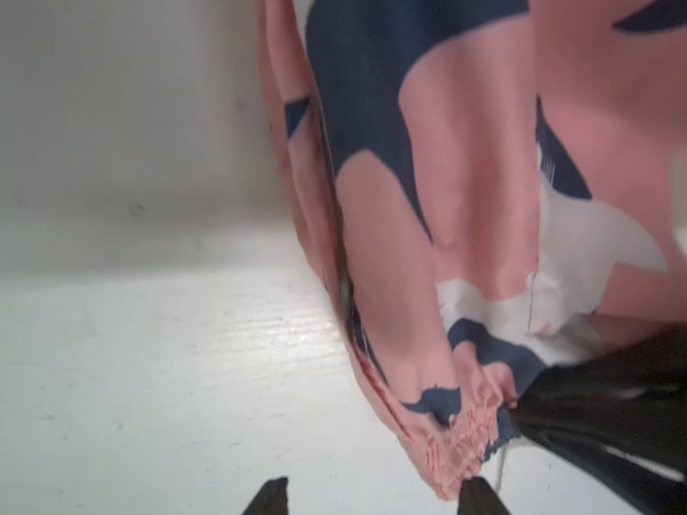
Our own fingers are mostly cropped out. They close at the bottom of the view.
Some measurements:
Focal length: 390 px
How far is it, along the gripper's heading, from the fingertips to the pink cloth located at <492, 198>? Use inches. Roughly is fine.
About 2 inches
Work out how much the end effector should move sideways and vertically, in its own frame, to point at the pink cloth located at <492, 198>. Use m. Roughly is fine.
0.03 metres right, then 0.05 metres up
